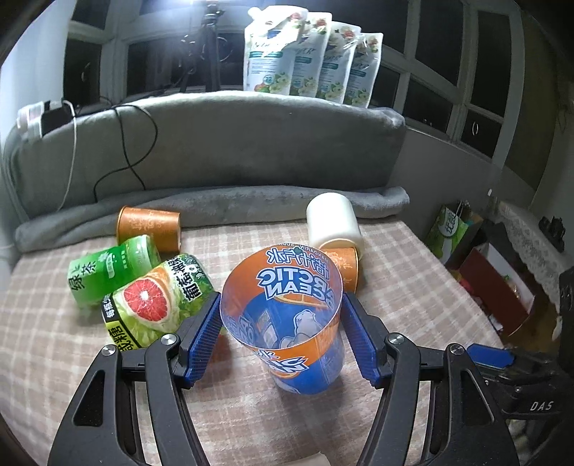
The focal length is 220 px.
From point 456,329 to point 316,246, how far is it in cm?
23.6

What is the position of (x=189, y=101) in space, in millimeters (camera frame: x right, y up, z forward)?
(-134, 197, 253)

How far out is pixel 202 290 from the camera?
155mm

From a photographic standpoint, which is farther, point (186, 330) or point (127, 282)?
point (127, 282)

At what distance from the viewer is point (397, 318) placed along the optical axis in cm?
23.6

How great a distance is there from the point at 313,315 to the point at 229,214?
0.765 feet

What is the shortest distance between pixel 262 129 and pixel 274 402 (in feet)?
1.149

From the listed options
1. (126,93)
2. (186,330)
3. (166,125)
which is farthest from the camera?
(126,93)

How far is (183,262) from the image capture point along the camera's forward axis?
0.544 ft

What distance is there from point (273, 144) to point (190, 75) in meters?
0.217

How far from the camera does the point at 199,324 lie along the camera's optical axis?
0.087 m

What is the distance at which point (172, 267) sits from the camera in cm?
16.0

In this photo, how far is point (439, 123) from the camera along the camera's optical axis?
1236 mm

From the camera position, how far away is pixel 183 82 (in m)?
0.308

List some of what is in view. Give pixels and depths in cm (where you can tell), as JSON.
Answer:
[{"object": "grey blanket", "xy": [215, 201], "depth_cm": 32.2}, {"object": "checked cloth", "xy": [395, 272], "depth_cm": 30.1}, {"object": "clear plastic cup", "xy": [287, 319]}]

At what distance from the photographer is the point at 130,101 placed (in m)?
0.707

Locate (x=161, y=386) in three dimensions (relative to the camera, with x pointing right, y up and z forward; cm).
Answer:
(-3.8, -4.6, 5.0)

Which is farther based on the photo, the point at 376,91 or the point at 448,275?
the point at 376,91
